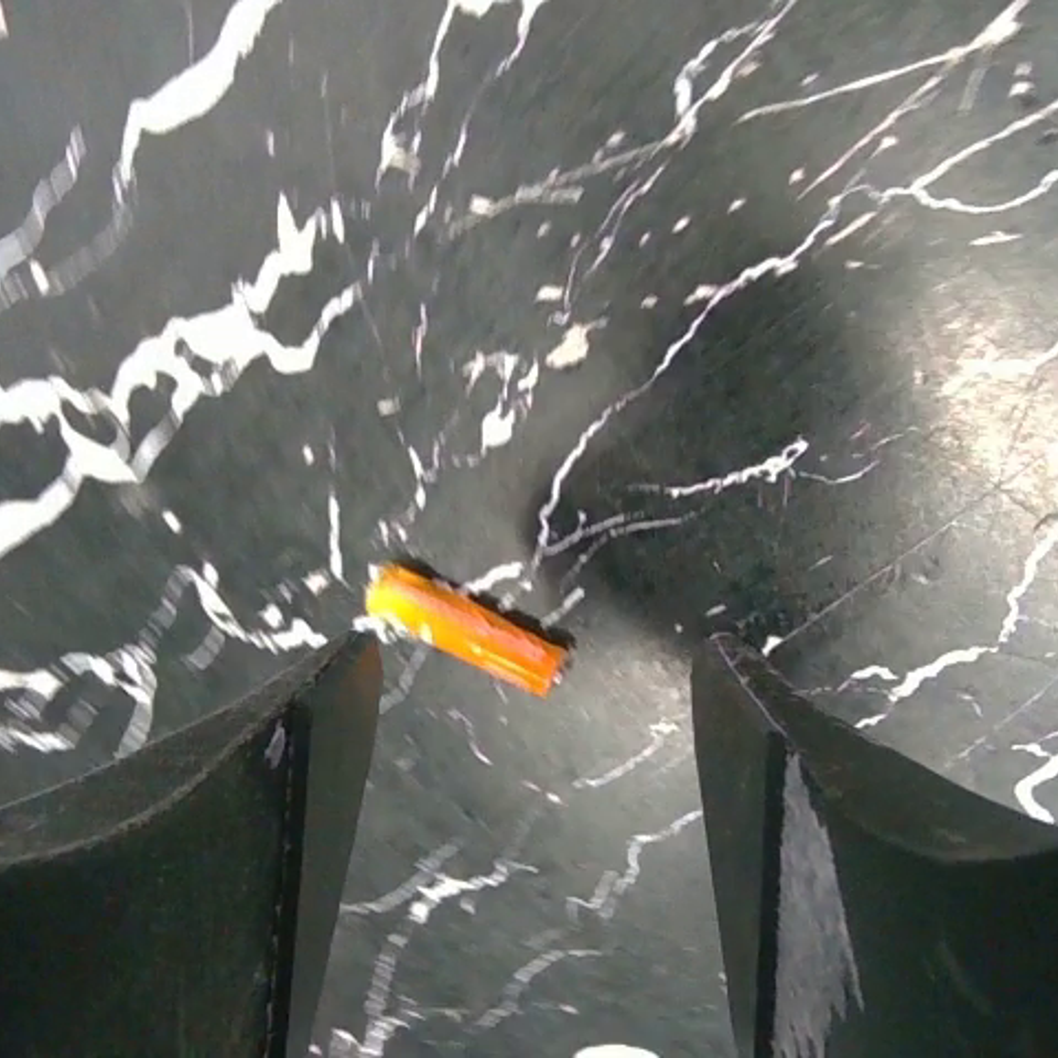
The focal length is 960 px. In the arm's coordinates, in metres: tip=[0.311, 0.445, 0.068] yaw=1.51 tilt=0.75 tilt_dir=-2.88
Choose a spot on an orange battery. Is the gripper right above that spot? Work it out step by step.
Orange battery: pixel (411, 600)
Going straight down, the gripper lands at: (602, 587)
Offset right in the image ≈ -0.039 m
Offset up in the image ≈ -0.003 m
Image right, in the arm's axes = (cos(yaw), sin(yaw)) = (cos(1.51), sin(1.51)) = (0.061, 0.998)
Image up, in the arm's axes = (-sin(yaw), cos(yaw)) = (-0.998, 0.061)
Move = offset right × image right + offset up × image up = -0.039 × (0.061, 0.998) + (-0.003) × (-0.998, 0.061) = (0.001, -0.039) m
New position = tip + move = (0.311, 0.445) + (0.001, -0.039) = (0.312, 0.406) m
Length of the move = √(0.001² + (-0.039)²) = 0.039 m
Lined up (within 0.02 m)? 0.039 ≥ 0.02, so no
